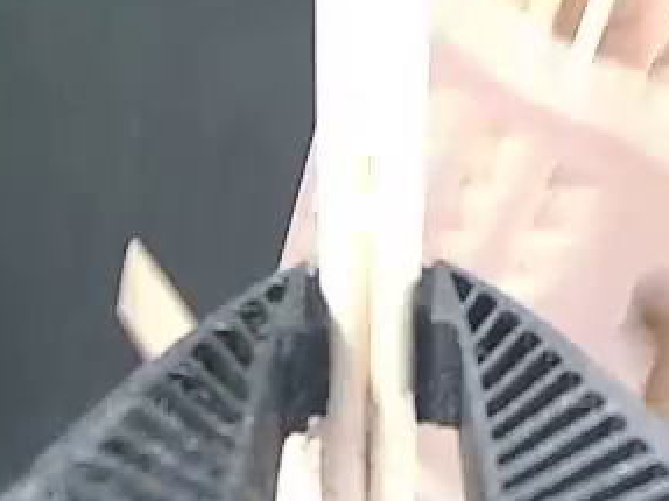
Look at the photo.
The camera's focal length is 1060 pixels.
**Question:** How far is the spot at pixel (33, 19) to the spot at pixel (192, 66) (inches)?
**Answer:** 2.0 inches

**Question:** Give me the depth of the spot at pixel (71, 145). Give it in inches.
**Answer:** The spot at pixel (71, 145) sits about 12.6 inches away.

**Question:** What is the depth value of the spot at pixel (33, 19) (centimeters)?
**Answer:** It's 34.1 centimeters away.

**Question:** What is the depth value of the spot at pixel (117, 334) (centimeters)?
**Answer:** About 29.4 centimeters from the camera.

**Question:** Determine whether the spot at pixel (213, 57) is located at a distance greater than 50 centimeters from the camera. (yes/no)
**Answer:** no

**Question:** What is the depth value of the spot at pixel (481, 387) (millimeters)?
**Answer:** Looks like 106 millimeters.

